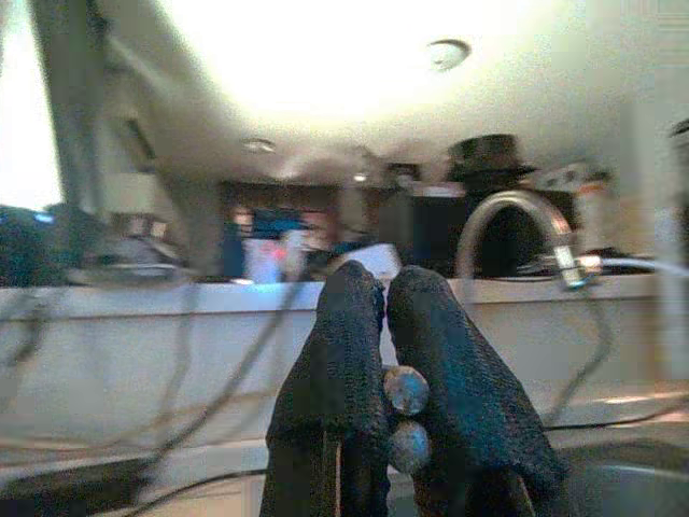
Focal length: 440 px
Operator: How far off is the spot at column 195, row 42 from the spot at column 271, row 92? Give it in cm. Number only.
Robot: 15.5
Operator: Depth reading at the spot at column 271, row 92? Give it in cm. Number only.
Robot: 83.5
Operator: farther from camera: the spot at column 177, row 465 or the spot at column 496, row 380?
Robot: spot at column 177, row 465
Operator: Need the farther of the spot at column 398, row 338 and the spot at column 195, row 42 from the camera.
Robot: spot at column 195, row 42
